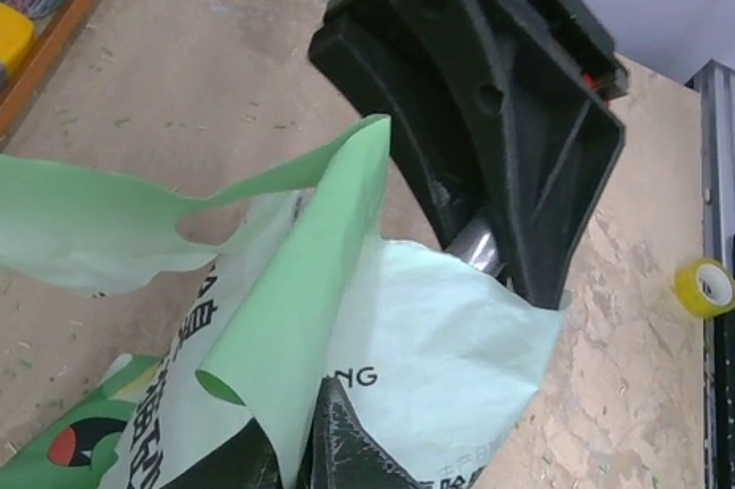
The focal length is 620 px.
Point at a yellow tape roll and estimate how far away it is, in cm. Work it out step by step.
Location: (704, 284)
Endpoints: (692, 263), (718, 314)
Size in pixels = sqrt((718 - 692)^2 + (314 - 263)^2) = 57 px
True size: about 4.5 cm
Distance from the camera = focal length * true size / size in pixels = 620 * 4.5 / 57 = 48.9 cm
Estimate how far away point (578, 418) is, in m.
0.428
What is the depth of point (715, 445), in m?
0.455
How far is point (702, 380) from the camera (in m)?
0.475
